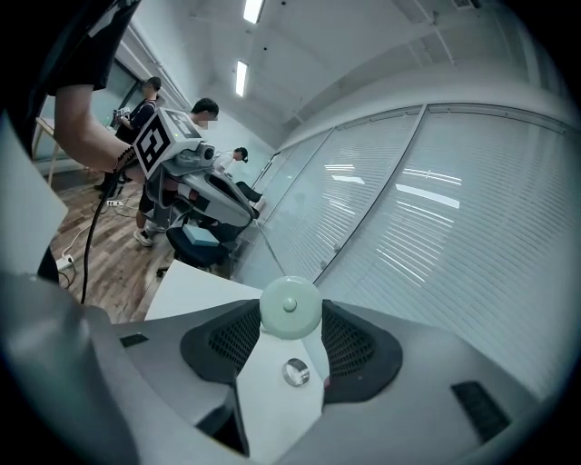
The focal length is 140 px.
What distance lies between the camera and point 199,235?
1.125 meters

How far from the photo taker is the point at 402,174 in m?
0.538

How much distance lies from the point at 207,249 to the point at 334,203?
1.146 metres

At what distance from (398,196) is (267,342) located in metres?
0.826

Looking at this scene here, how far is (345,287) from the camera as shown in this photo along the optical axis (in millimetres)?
542

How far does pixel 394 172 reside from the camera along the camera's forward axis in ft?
1.886

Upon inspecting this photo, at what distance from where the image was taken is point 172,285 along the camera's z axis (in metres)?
0.384

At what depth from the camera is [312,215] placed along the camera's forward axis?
0.952m

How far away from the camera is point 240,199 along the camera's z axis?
19.1 cm

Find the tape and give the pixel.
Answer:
(287, 371)

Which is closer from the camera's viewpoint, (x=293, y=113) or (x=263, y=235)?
(x=263, y=235)

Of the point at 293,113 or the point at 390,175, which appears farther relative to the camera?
the point at 293,113

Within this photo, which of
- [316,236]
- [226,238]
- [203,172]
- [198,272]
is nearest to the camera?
[203,172]

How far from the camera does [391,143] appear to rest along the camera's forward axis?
65.6 centimetres

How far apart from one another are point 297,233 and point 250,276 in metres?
0.670

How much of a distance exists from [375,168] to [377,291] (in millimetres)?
672

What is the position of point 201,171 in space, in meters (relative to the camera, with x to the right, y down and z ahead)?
(-0.126, -0.086, 0.161)

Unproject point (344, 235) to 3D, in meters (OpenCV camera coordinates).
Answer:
(0.264, 0.014, 0.658)
